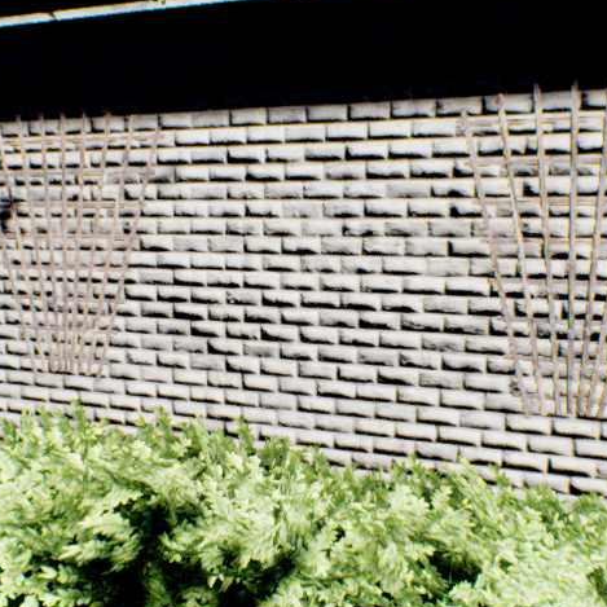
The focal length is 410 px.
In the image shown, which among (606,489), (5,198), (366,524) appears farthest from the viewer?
(5,198)

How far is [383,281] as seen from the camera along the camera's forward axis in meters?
2.67

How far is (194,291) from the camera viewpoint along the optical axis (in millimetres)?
2825

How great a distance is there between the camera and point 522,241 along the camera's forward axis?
254 cm

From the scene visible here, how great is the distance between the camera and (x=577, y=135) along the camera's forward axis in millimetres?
2491

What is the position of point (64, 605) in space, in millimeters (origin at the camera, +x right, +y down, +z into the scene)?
(-1153, 1452, 1868)

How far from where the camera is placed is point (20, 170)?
9.64 feet

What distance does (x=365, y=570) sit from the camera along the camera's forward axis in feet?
6.75

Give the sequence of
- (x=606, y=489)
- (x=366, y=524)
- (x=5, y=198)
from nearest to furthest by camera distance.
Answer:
(x=366, y=524) → (x=606, y=489) → (x=5, y=198)

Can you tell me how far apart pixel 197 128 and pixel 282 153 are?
61 cm

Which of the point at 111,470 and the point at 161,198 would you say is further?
the point at 161,198

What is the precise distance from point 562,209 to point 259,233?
179 centimetres

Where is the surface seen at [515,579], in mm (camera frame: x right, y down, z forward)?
(990, 1298, 2009)

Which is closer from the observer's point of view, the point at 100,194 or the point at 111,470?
the point at 111,470

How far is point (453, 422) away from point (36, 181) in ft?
11.0

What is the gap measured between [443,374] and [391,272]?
0.71 m

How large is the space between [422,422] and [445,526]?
0.73 m

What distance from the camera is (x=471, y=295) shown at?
2607mm

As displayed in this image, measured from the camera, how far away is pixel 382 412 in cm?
271

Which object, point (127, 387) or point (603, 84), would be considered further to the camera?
point (127, 387)

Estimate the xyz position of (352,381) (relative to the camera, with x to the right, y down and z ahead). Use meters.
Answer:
(0.31, 0.51, 2.73)

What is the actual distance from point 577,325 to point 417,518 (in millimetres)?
1444

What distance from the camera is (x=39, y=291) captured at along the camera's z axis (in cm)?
298
